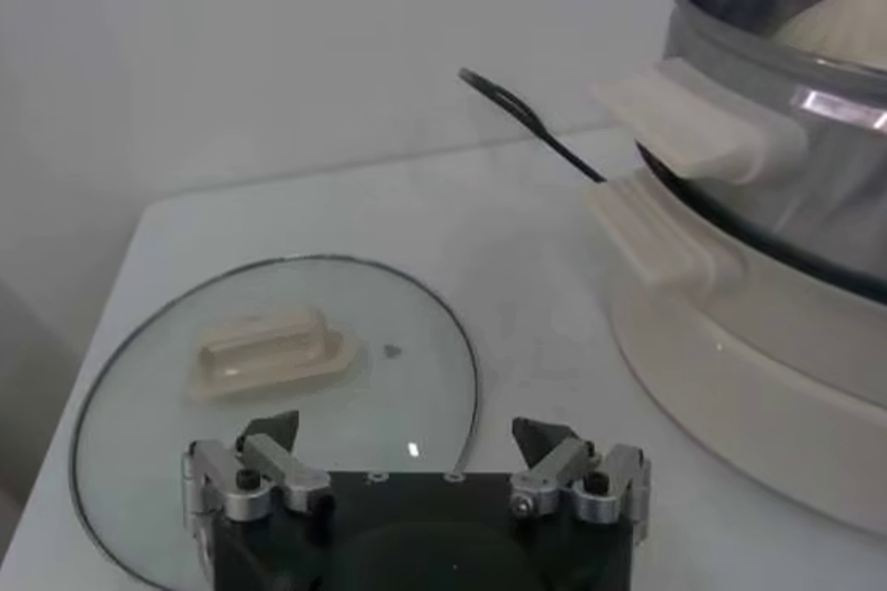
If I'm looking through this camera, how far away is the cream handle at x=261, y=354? 13.3 inches
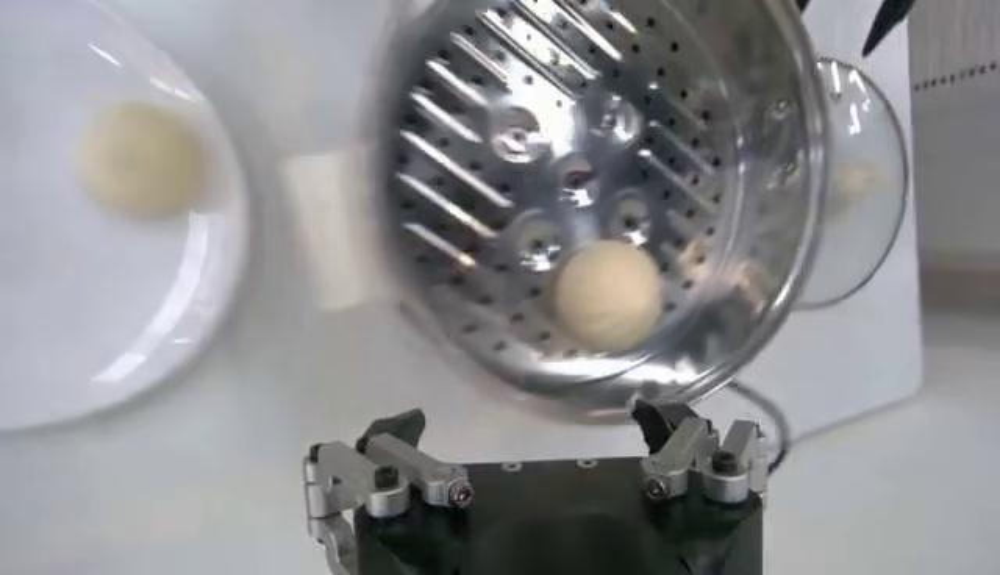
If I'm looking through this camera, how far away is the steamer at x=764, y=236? 14.8 inches
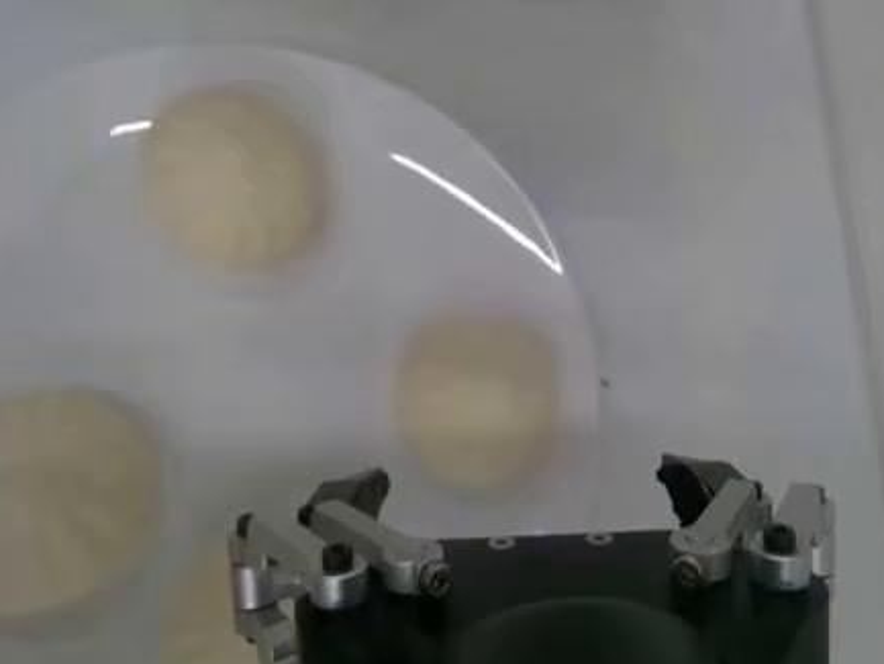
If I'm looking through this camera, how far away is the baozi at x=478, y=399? 13.6 inches
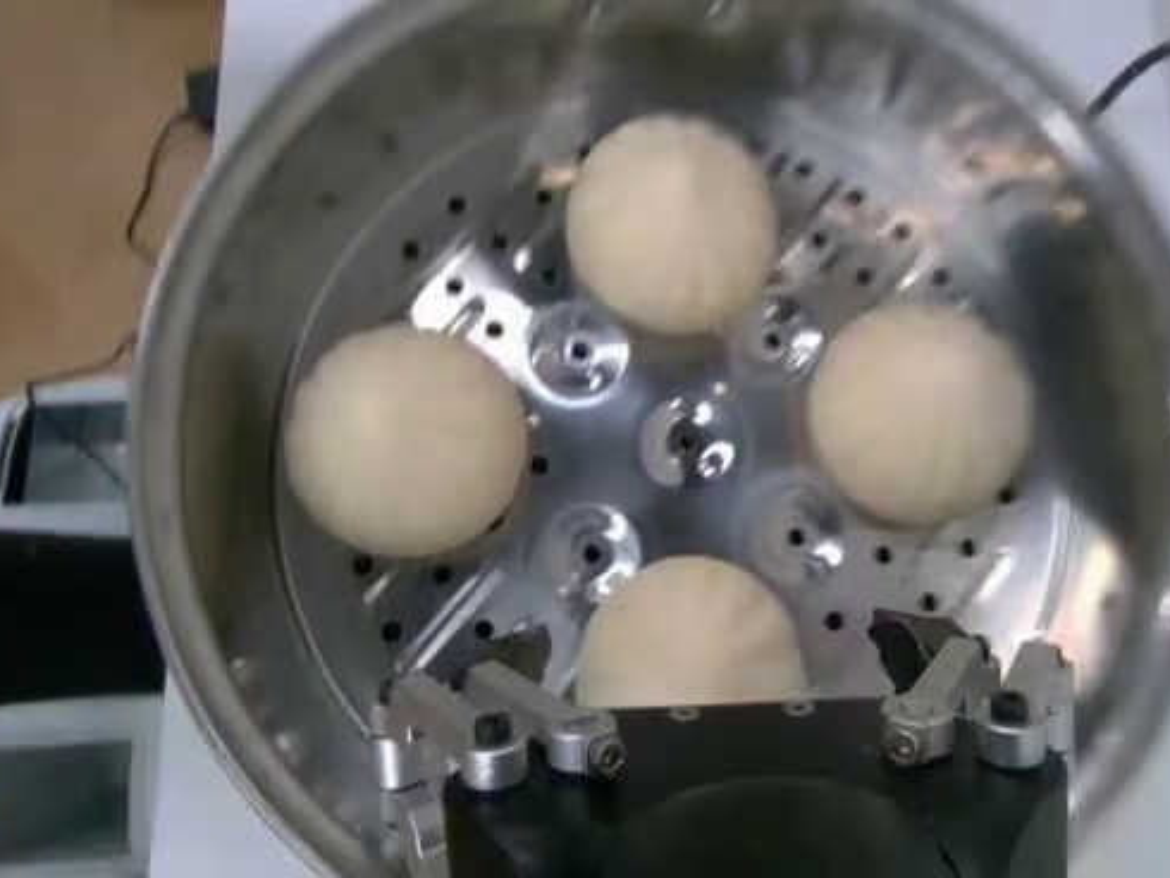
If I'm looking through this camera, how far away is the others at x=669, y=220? 10.0 inches
